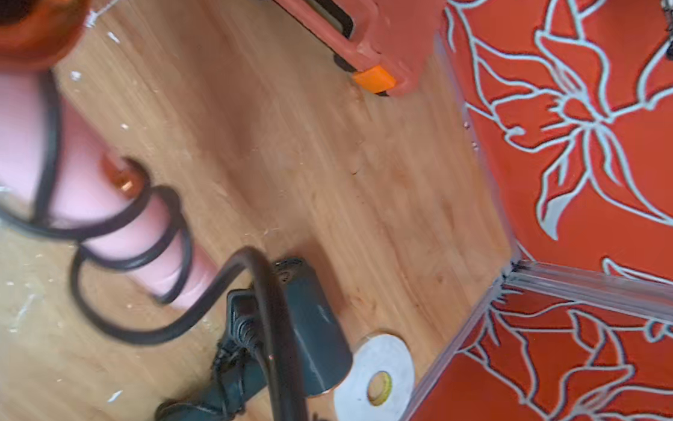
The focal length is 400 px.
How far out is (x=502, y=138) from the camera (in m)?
0.619

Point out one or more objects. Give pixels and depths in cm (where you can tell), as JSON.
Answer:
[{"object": "handle", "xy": [126, 236], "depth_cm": 16.3}, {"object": "white tape roll", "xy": [375, 383], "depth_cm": 52.7}, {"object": "black cord", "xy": [282, 362]}]

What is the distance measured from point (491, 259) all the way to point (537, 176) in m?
0.135

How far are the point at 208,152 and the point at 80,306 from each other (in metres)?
0.166

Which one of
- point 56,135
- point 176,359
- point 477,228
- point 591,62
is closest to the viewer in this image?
point 56,135

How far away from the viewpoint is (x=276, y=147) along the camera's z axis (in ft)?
1.378

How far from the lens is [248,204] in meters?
0.405

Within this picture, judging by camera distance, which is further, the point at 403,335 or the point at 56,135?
the point at 403,335

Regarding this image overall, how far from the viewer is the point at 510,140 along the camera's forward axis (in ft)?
2.005

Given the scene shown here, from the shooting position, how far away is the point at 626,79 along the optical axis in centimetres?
47.0

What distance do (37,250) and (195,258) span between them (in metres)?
0.186

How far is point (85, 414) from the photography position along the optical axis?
326mm

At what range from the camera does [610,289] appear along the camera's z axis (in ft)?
2.059

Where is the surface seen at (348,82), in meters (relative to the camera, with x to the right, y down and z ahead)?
(0.011, -0.137, 0.471)

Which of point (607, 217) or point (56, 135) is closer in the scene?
point (56, 135)

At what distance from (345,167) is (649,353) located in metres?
0.452

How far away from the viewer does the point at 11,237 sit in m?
0.290

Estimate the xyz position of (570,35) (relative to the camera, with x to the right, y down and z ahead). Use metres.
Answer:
(0.260, -0.183, 0.478)
